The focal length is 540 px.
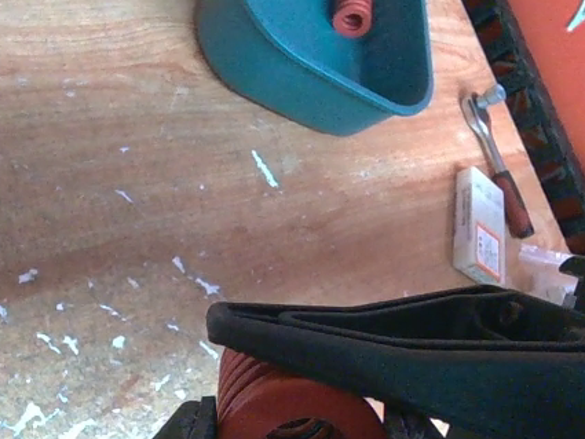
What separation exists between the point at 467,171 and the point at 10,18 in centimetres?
36.3

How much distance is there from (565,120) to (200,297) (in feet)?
1.810

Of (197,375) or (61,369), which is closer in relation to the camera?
(61,369)

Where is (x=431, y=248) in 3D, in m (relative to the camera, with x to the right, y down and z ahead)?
(0.110, 0.023, 0.423)

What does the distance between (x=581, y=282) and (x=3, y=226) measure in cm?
22.2

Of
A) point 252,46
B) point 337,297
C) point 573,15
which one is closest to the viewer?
point 252,46

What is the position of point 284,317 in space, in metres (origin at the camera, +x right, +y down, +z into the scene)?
(-0.001, 0.017, 0.095)

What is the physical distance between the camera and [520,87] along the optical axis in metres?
0.638

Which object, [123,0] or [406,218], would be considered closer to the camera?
[123,0]

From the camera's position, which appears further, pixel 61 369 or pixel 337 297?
pixel 337 297

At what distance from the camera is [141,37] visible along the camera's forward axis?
311 mm

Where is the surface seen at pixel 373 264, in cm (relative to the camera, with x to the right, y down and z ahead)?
(5.7, 3.2, 37.4)

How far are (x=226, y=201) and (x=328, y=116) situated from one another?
9.3cm

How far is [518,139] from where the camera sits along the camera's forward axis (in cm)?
59.1

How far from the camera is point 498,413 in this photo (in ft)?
0.260

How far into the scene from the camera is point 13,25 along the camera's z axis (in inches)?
10.42

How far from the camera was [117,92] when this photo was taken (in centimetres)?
29.0

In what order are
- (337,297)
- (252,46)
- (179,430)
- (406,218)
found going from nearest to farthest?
(179,430) → (252,46) → (337,297) → (406,218)

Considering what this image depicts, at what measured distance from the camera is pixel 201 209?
29.9 cm

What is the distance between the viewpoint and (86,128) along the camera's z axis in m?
0.271

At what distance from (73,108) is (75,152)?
24 mm

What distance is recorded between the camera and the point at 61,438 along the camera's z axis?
21.8 cm

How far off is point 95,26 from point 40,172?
95 mm
